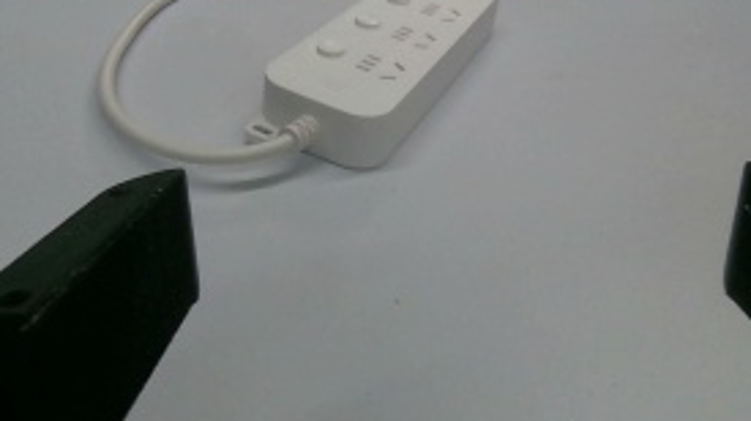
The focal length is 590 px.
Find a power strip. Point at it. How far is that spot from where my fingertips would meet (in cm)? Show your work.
Where the fingertips would meet: at (453, 190), depth ≈ 11.2 cm
Power strip: at (389, 61), depth ≈ 30.5 cm
Forward = object depth - fingertip depth = 30.5 - 11.2 = 19.3 cm
Right of the fingertips ≈ -1.5 cm
Down from the fingertips ≈ -5.5 cm
Straight-line distance = sqrt(forward^2 + right^2 + down^2) = sqrt(19.3^2 + (-1.5)^2 + (-5.5)^2) = 20.1 cm
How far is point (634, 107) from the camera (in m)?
0.37
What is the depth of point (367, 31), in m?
0.33
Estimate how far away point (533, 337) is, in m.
0.22
